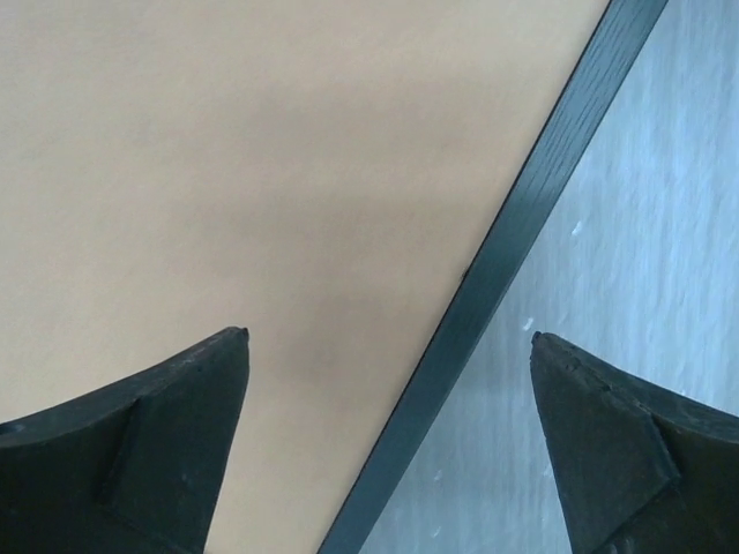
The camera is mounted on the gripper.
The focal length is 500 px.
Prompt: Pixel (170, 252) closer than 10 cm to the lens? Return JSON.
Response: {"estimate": false}

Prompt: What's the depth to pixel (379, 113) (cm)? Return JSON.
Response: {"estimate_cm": 22.0}

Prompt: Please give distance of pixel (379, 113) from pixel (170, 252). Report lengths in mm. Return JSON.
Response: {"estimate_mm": 122}

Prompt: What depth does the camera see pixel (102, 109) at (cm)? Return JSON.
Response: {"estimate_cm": 24.5}

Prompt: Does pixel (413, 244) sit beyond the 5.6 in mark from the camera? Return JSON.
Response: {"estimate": true}

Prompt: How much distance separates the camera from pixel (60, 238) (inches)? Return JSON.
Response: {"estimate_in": 10.4}

